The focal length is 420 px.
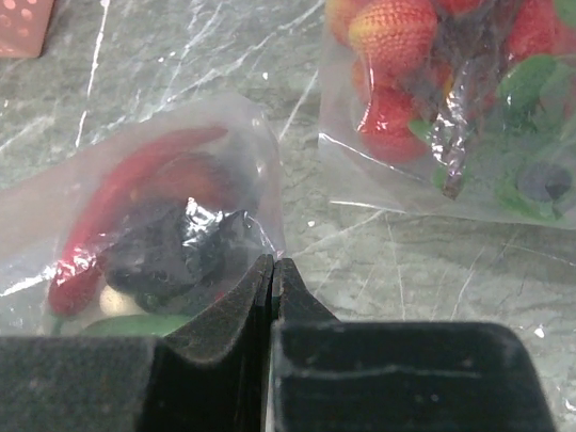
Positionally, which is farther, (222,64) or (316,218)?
(222,64)

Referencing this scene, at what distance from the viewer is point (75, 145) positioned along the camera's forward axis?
343 millimetres

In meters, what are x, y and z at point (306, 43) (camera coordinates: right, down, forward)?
(0.013, -0.115, 0.278)

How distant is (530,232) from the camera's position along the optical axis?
0.704ft

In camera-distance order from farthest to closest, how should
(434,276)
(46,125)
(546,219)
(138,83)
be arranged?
(46,125) > (138,83) > (434,276) > (546,219)

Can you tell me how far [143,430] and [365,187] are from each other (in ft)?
0.538

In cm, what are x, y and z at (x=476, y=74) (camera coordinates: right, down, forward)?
(7.6, -5.7, 16.8)

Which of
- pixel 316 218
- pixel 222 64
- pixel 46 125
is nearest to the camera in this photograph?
pixel 316 218

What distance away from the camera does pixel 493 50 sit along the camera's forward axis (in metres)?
0.166

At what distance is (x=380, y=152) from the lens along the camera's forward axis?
7.09 inches

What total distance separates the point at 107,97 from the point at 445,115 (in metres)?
0.274

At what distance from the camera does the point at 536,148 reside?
161mm

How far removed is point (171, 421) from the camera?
0.041 metres

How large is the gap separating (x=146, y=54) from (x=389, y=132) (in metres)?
0.233

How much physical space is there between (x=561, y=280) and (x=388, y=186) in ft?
0.346

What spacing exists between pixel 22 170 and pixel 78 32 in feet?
0.421

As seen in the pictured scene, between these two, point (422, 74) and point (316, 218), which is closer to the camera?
point (422, 74)

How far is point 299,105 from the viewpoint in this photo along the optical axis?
0.273 metres

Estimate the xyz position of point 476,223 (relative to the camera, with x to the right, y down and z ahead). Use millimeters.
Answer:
(102, 4, 225)

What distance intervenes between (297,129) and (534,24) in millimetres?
144

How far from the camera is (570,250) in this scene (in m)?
0.206

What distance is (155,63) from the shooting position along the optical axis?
0.323 m

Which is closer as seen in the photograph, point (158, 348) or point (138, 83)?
point (158, 348)
